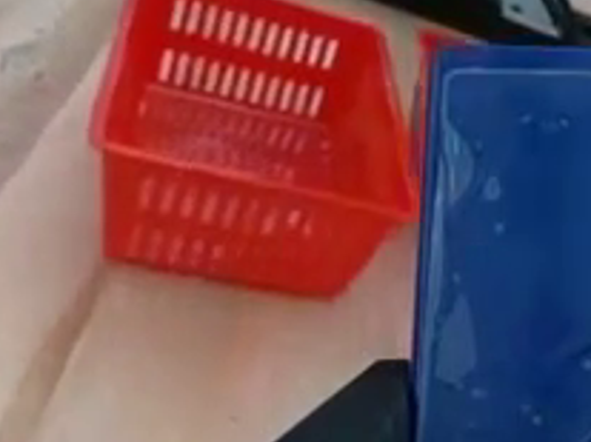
**Say which is nearer to the lens: the surface at [158, 38] or the surface at [449, 201].**
The surface at [449, 201], I think.

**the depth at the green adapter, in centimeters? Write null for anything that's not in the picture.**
null

